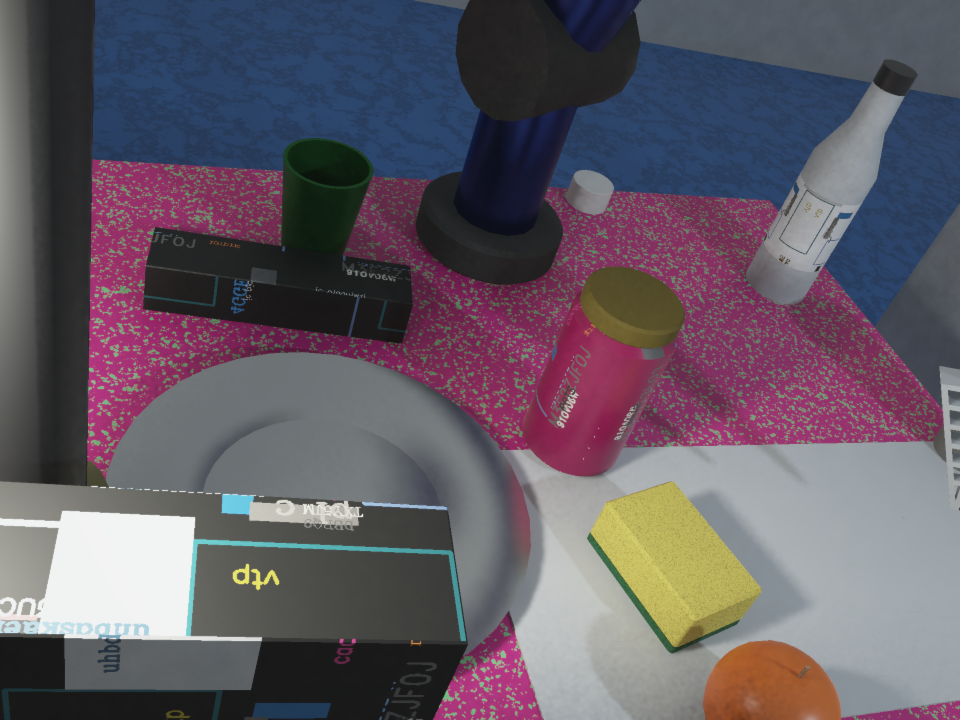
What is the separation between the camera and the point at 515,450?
27.79 inches

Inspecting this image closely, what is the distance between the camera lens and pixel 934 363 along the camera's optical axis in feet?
4.122

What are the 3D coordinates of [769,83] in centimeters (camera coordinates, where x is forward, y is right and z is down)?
(322.6, 93.7, -89.5)

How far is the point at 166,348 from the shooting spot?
0.691 meters

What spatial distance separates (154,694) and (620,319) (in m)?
0.375

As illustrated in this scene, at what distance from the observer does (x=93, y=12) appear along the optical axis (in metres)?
0.277

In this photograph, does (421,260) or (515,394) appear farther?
(421,260)

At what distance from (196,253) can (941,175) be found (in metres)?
2.875

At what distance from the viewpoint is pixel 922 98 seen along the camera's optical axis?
350.6 centimetres

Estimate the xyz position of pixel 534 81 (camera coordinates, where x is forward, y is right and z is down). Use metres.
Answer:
(0.722, 0.039, -0.202)

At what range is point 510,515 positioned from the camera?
2.107 feet

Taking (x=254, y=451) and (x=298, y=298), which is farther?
(x=298, y=298)

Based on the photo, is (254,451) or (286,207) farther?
(286,207)

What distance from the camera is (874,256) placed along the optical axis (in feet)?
8.333

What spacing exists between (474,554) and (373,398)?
0.140 metres

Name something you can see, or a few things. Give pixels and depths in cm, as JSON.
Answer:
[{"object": "cup", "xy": [318, 204], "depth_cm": 73.7}, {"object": "box", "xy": [276, 286], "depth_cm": 71.0}]

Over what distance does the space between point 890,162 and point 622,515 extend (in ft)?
8.966

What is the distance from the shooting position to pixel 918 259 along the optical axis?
8.504 ft
